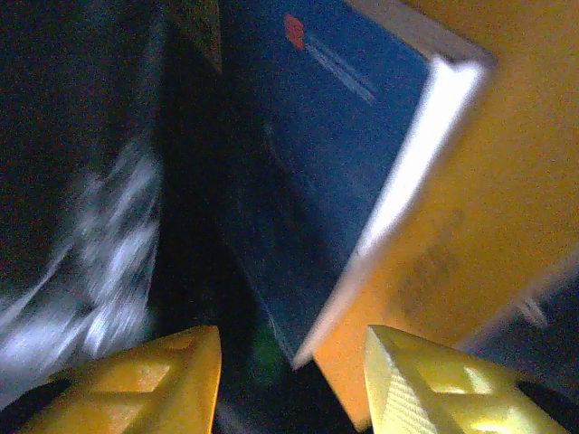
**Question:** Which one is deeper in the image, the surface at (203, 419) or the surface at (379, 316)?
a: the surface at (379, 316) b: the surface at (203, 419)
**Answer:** a

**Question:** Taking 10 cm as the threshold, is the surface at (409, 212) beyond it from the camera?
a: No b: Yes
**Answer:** a

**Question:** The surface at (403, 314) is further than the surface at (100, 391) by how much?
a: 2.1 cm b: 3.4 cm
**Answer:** b

